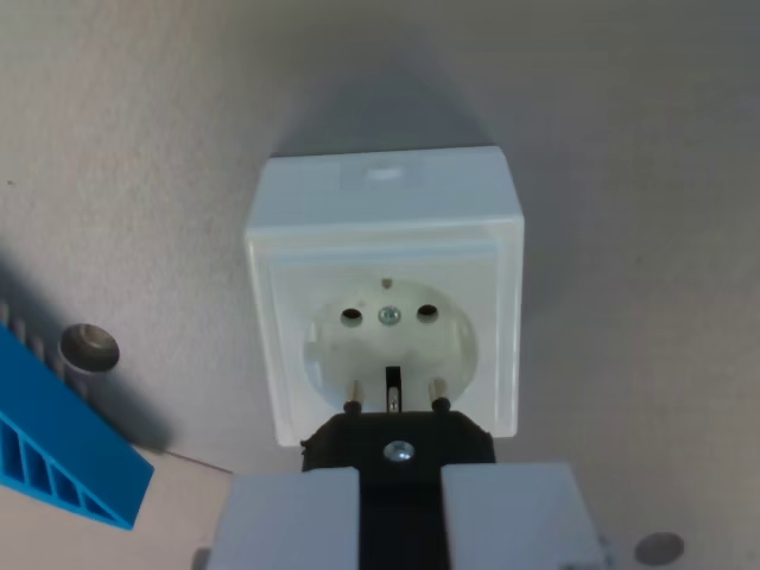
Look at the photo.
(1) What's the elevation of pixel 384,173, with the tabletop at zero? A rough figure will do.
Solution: approximately 18 mm
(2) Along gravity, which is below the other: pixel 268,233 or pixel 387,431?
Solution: pixel 268,233
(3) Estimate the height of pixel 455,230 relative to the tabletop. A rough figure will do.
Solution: approximately 47 mm
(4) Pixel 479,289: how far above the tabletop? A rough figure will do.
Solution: approximately 48 mm
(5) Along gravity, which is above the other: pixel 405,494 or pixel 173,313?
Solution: pixel 405,494
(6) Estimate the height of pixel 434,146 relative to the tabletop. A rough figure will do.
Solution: approximately 0 mm
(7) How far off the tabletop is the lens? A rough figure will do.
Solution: approximately 186 mm
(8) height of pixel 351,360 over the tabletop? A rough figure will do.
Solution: approximately 37 mm
